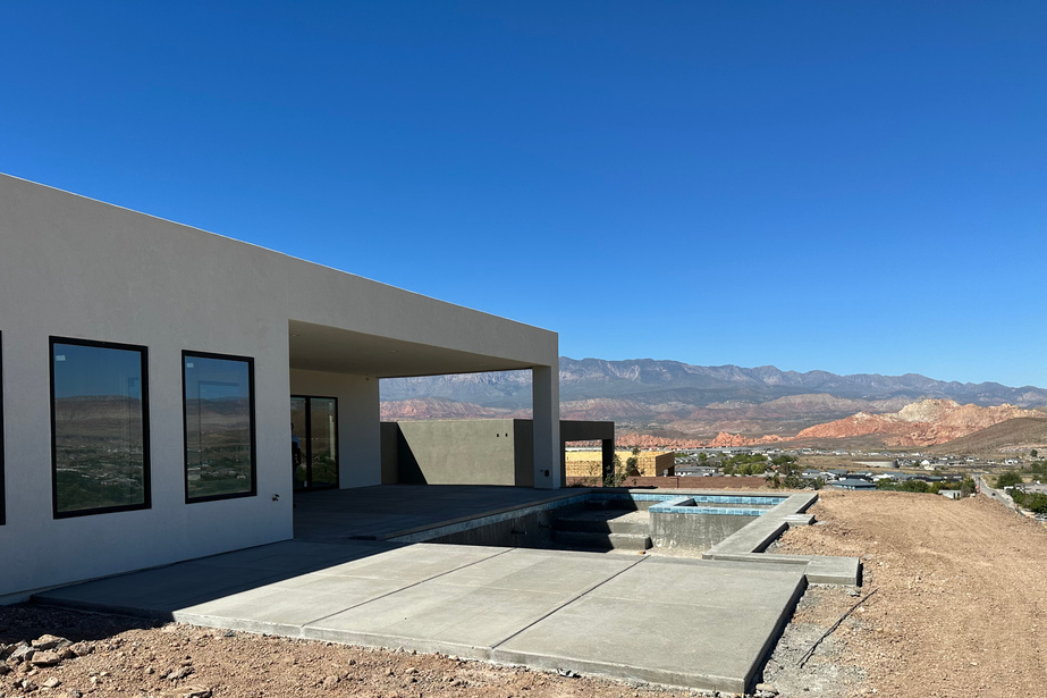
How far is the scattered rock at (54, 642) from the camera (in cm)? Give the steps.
Endpoints: (32, 646), (72, 641)
Actual size: about 27.3 cm
Apparent size = sqrt((72 - 32)^2 + (646 - 641)^2) = 40 px
Focal length: about 710 px
Distance from the camera = focal length * actual size / apparent size = 710 * 27.3 / 40 = 484.6 cm
